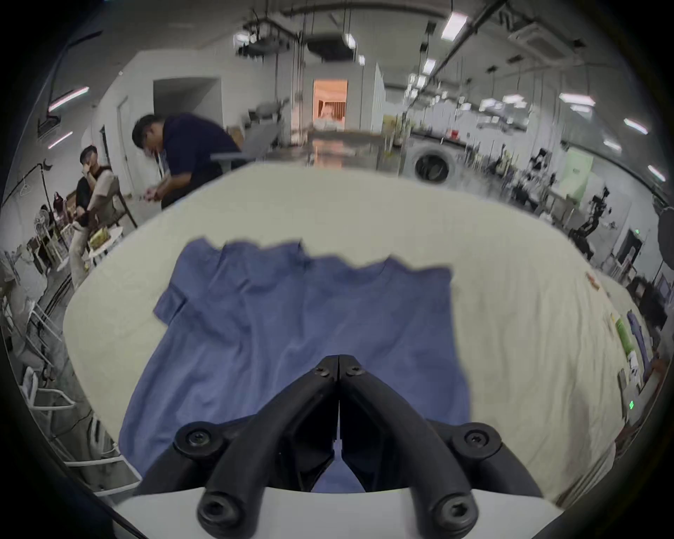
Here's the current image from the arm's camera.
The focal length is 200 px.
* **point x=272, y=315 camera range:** 269 mm
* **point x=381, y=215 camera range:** 527 mm
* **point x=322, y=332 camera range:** 256 mm
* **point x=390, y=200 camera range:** 621 mm
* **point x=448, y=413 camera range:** 174 mm
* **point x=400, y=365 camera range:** 225 mm
